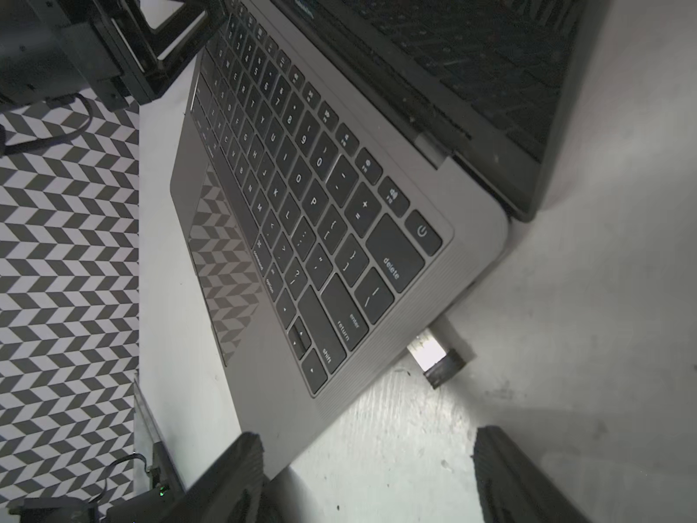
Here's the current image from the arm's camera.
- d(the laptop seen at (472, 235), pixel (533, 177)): 22 mm
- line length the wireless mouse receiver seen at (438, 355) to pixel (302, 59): 147 mm
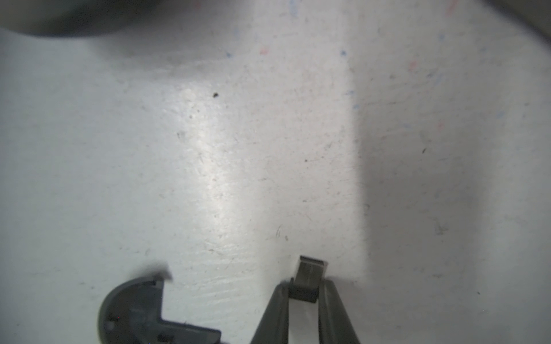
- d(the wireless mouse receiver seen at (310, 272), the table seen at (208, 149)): 70 mm
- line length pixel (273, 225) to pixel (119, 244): 72 mm
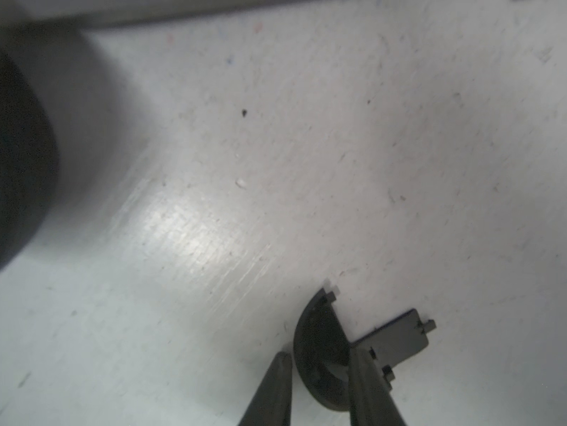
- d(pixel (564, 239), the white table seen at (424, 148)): 88 mm
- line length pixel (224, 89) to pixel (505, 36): 107 mm
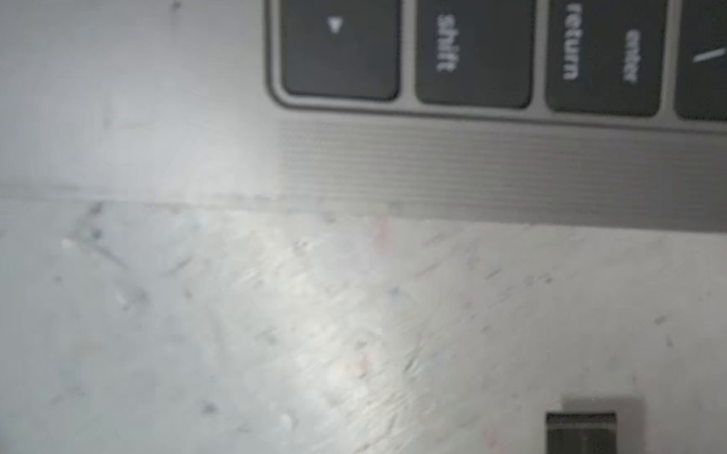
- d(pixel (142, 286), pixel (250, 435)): 28 mm
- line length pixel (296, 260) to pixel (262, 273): 5 mm
